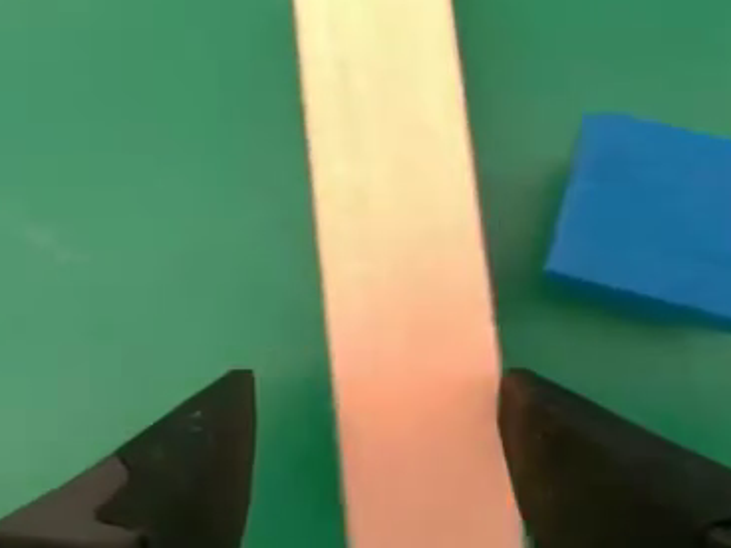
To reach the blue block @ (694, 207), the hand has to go right.
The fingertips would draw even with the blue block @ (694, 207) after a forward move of 1.0 centimeters.
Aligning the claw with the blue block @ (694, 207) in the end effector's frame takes 5.3 centimeters to the right and 3.3 centimeters up.
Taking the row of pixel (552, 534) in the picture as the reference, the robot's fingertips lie above it.
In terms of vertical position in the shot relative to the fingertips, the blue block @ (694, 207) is further up.
